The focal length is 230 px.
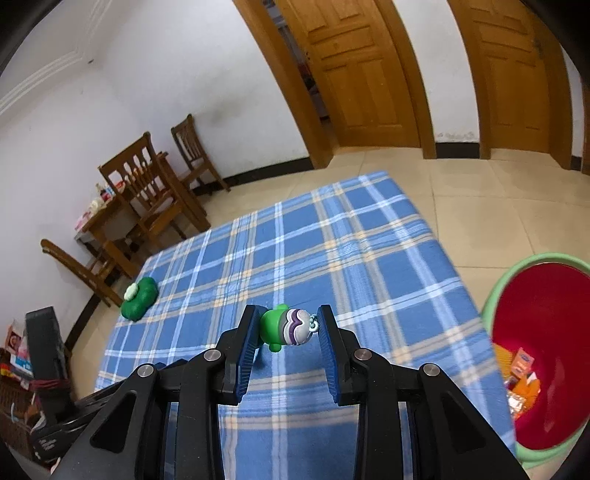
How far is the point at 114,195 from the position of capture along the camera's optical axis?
3.489ft

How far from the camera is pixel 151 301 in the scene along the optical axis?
33.5cm

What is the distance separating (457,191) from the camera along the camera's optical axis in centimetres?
97.5

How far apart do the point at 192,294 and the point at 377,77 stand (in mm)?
1784

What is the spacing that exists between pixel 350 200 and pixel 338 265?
0.403 ft

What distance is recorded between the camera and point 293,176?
1.856 meters

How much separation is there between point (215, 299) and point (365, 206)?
0.236 meters

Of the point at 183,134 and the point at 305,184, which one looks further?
the point at 183,134

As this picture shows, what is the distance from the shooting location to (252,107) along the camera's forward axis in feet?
5.014

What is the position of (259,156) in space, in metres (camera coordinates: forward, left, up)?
(1.895, 0.276, 0.862)

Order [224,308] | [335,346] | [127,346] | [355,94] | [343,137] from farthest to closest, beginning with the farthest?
[343,137] → [355,94] → [127,346] → [224,308] → [335,346]

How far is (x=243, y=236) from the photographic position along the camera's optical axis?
365 millimetres

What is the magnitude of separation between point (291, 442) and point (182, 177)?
2281 millimetres

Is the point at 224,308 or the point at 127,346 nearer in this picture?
the point at 224,308

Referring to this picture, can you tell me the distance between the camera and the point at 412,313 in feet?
0.552

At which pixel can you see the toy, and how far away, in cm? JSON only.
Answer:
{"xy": [286, 327], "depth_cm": 10.6}

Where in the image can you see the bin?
(546, 355)

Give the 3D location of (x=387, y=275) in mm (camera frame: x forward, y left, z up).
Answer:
(206, -94, -22)

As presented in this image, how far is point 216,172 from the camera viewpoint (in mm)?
2084
